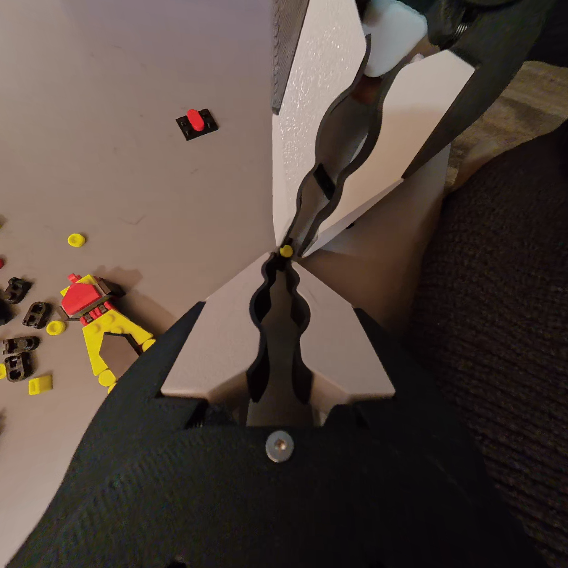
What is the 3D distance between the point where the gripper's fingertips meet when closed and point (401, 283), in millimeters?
83

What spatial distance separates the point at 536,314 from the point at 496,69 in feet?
0.32

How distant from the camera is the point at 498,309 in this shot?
10.8 cm

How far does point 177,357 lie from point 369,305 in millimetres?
123

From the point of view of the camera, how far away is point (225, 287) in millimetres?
106

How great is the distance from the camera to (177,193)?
15.8 cm

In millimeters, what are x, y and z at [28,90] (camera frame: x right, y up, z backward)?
(-171, 130, -160)

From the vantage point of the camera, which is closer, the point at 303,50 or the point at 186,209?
the point at 303,50

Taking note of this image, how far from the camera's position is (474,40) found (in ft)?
0.27

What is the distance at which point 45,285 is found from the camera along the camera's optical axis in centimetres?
13.8

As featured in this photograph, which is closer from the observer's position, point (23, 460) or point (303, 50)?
point (303, 50)

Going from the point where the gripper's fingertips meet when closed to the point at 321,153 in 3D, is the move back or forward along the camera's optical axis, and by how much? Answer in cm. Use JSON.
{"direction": "forward", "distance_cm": 2.4}

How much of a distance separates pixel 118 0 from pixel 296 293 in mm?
268

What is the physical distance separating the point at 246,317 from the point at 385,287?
110mm

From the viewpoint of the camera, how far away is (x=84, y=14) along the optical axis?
0.18 meters

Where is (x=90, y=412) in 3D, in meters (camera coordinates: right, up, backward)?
(-0.104, -0.069, -0.128)

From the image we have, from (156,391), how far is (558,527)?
0.435 ft

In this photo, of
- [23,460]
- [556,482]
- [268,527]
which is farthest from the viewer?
[23,460]

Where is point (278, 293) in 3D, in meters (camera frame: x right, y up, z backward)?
(-0.004, -0.006, -0.153)

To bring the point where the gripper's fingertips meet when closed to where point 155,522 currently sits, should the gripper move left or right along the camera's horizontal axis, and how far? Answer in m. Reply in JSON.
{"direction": "left", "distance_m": 0.022}

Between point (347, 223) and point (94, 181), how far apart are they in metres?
0.16

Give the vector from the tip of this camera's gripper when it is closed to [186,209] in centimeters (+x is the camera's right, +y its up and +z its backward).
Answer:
(-6.4, 3.4, -0.4)

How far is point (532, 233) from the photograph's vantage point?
0.12 m

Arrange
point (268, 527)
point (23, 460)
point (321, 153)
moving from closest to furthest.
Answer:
point (268, 527) → point (23, 460) → point (321, 153)

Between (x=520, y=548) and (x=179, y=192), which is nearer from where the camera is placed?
(x=520, y=548)

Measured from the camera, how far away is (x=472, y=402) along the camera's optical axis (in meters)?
0.09

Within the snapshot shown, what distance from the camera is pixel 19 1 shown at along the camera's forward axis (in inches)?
6.76
